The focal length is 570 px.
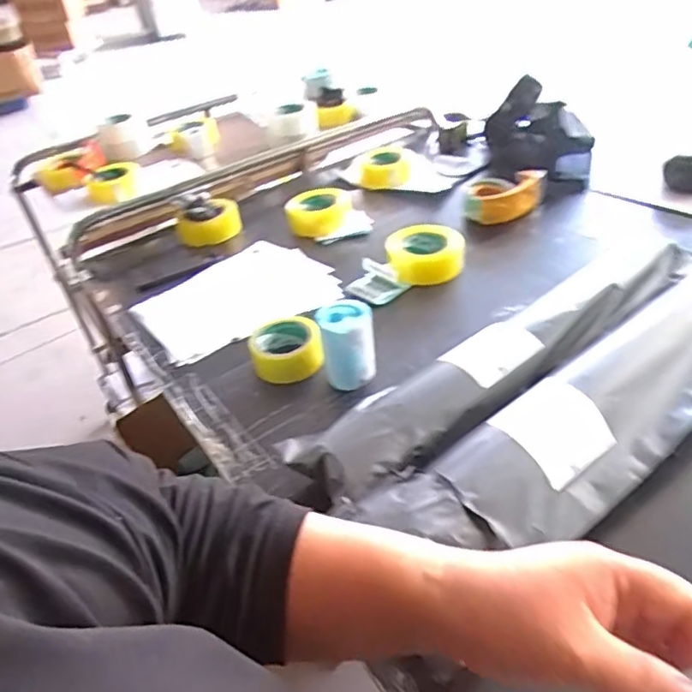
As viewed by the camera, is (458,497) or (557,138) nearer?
(458,497)

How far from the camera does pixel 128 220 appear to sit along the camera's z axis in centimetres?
116.1

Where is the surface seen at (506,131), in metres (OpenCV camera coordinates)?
(0.383, -0.512, 1.354)

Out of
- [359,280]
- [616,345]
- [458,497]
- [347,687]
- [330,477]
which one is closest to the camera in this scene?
[458,497]

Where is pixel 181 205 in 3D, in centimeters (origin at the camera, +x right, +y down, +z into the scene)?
(-34.4, -29.4, 119.0)

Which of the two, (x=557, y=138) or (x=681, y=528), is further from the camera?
(x=557, y=138)

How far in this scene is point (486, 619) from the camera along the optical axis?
0.278 m

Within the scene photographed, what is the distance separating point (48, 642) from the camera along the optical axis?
0.179 m

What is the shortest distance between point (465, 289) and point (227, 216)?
1.757ft

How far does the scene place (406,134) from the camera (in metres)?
1.508

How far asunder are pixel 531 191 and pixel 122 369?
4.220 feet

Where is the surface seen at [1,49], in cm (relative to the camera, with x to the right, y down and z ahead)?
(-124.9, -107.5, 205.5)

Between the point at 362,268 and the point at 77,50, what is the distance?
2.185 meters

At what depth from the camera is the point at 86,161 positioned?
1352mm

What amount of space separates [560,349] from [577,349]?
0.070 ft

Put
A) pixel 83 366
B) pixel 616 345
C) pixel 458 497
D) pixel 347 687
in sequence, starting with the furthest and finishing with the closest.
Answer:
1. pixel 83 366
2. pixel 347 687
3. pixel 616 345
4. pixel 458 497

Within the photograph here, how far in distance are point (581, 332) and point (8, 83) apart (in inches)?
93.53

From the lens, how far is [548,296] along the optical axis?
785 millimetres

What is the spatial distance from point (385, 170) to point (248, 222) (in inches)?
13.20

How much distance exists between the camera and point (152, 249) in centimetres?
120.7

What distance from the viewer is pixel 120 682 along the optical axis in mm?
194

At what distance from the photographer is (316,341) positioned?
32.94 inches

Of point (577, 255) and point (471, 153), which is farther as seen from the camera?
point (471, 153)
